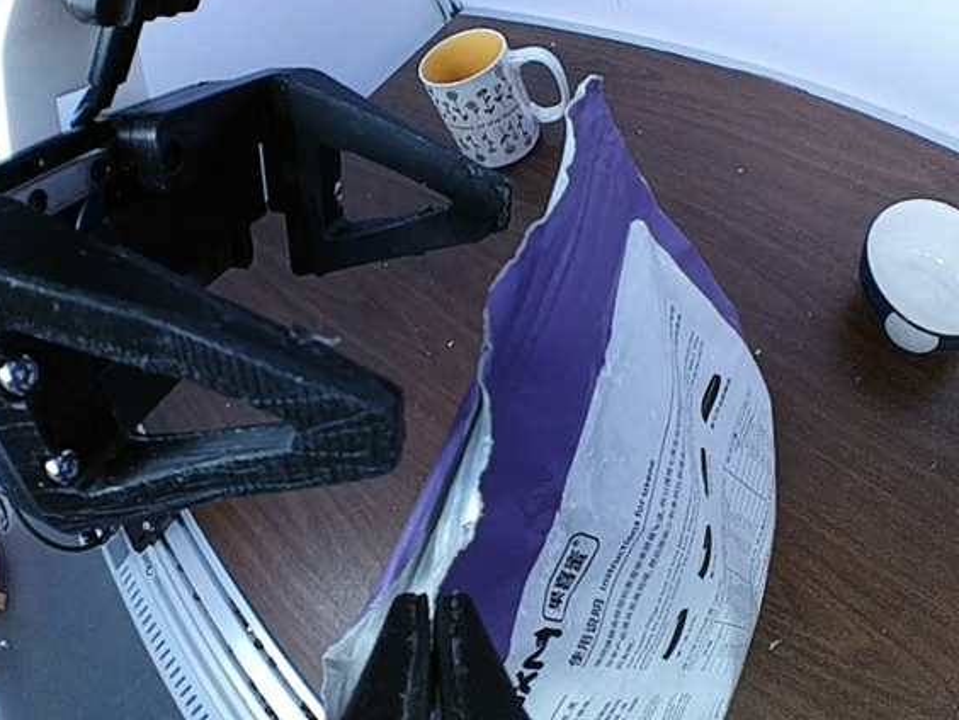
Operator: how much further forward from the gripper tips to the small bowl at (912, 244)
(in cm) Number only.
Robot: 24.8
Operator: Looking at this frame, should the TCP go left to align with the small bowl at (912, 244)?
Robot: nope
